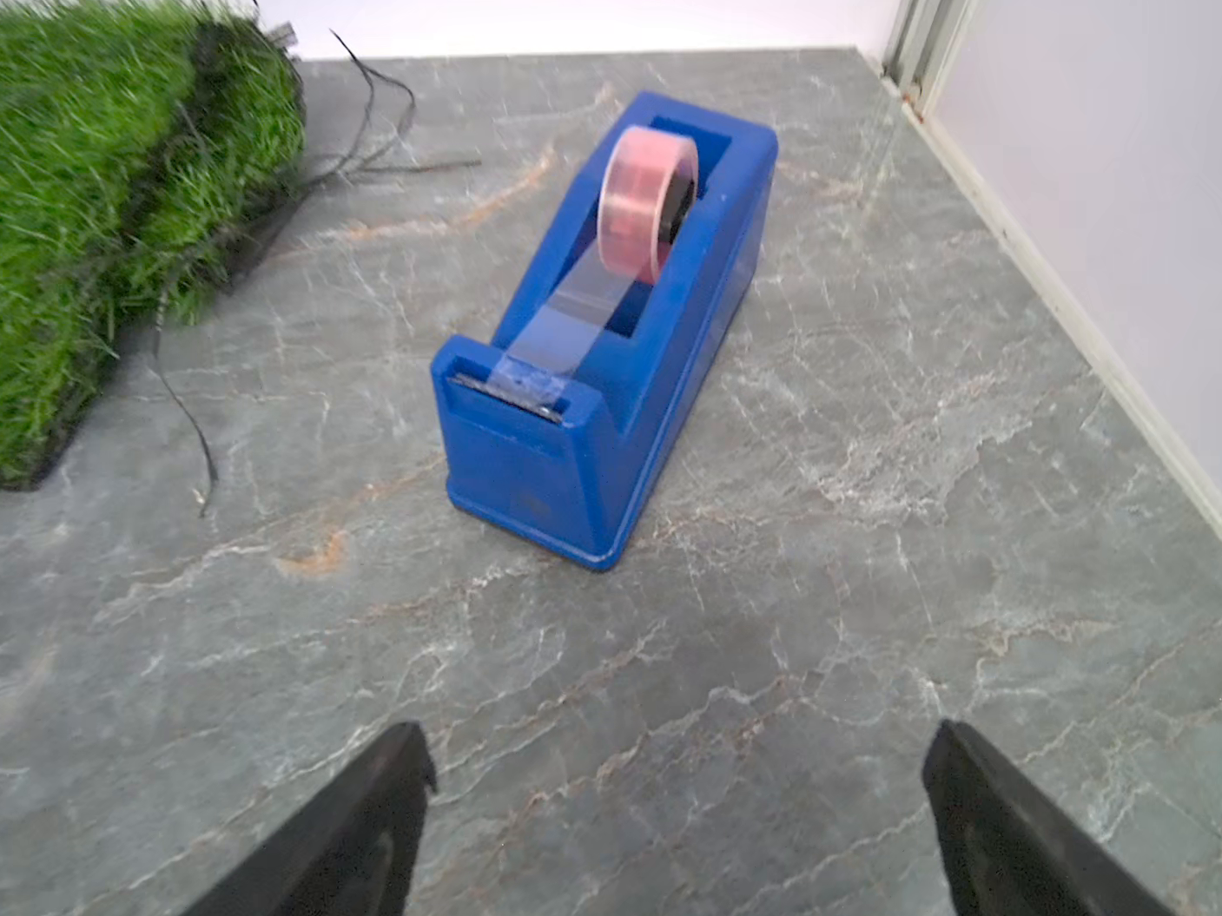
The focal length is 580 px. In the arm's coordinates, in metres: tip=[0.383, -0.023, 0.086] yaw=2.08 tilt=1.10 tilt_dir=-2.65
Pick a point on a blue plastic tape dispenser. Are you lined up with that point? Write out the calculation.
Blue plastic tape dispenser: pixel (568, 402)
Where the gripper would land if lowered vertically: (661, 814)
Gap right in the picture: about -0.027 m
Gap up in the picture: about 0.076 m
Picture right, in the arm's axes = (cos(yaw), sin(yaw)) = (cos(2.08), sin(2.08)) = (-0.487, 0.873)
Picture up, in the arm's axes = (-sin(yaw), cos(yaw)) = (-0.873, -0.487)
Move = gap right * picture right + gap up * picture up = -0.027 * (-0.487, 0.873) + 0.076 * (-0.873, -0.487) = (-0.053, -0.061) m
Target = tip + move = (0.383, -0.023) + (-0.053, -0.061) = (0.330, -0.084) m
Distance to move = sqrt((-0.053)^2 + (-0.061)^2) = 0.081 m
Lined up (within 0.02 m)? 0.081 >= 0.02, so no
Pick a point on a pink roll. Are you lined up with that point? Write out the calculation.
Pink roll: pixel (649, 155)
Where the gripper would land if lowered vertically: (661, 814)
Gap right in the picture: about -0.010 m
Gap up in the picture: about 0.156 m
Picture right, in the arm's axes = (cos(yaw), sin(yaw)) = (cos(2.08), sin(2.08)) = (-0.487, 0.873)
Picture up, in the arm's axes = (-sin(yaw), cos(yaw)) = (-0.873, -0.487)
Move = gap right * picture right + gap up * picture up = -0.010 * (-0.487, 0.873) + 0.156 * (-0.873, -0.487) = (-0.131, -0.085) m
Target = tip + move = (0.383, -0.023) + (-0.131, -0.085) = (0.252, -0.108) m
Distance to move = sqrt((-0.131)^2 + (-0.085)^2) = 0.156 m
Lined up (within 0.02 m)? 0.156 >= 0.02, so no
